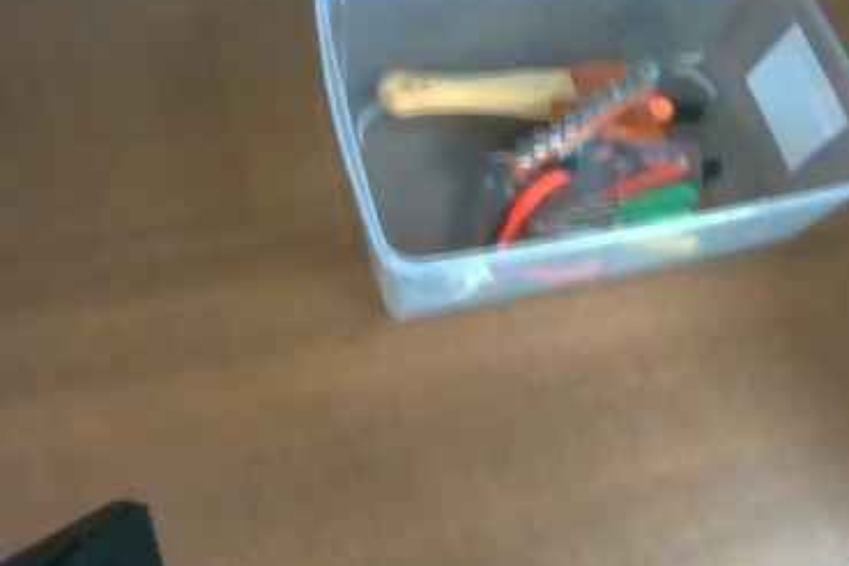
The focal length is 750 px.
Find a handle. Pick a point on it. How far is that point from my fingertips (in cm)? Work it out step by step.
Where the fingertips would meet: pixel (510, 537), depth: about 9.5 cm
Handle: pixel (518, 90), depth: about 49.0 cm
Forward = object depth - fingertip depth = 49.0 - 9.5 = 39.5 cm
Right of the fingertips: about 0.2 cm
Down from the fingertips: about -15.3 cm
Straight-line distance = sqrt(forward^2 + right^2 + down^2) = sqrt(39.5^2 + 0.2^2 + (-15.3)^2) = 42.4 cm
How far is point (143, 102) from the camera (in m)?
0.463
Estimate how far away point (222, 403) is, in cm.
40.2
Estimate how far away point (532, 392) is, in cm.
44.1
